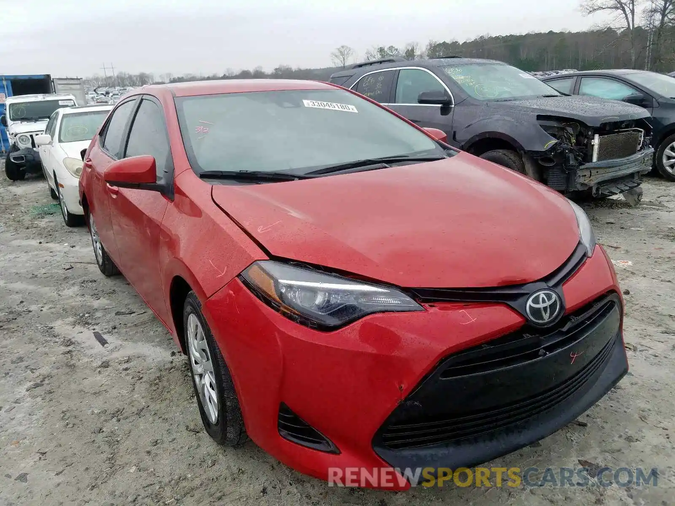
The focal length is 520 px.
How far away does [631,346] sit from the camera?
2.89 m

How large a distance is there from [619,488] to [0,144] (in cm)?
1900

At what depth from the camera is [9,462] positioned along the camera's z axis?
2.29 metres

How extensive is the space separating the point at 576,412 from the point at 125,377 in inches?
92.1

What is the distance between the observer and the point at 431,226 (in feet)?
6.28

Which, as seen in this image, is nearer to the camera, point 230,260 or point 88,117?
point 230,260

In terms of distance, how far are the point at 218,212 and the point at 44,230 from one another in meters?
5.61

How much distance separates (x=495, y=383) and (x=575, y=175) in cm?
382

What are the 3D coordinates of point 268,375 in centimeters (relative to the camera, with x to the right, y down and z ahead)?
(-23, 41, 172)

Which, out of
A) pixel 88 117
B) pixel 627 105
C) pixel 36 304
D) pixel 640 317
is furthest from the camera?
pixel 88 117

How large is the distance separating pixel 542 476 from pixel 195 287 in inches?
60.6

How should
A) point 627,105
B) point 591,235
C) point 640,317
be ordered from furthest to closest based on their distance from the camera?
point 627,105 → point 640,317 → point 591,235

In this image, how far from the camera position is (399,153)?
280cm

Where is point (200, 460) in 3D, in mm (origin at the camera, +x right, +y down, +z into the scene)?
(-587, 891, 2221)

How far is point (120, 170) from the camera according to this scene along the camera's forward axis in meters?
2.53

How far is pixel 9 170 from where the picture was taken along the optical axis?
11000 millimetres

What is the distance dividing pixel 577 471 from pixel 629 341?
1.22 meters

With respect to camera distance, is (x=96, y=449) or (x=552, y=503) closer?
(x=552, y=503)

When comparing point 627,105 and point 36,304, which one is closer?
point 36,304

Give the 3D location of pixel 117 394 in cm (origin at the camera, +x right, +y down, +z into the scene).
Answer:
(-117, 76, 277)

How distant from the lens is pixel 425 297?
1645 millimetres

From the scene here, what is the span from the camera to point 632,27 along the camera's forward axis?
116ft

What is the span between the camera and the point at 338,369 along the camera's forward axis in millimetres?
1604
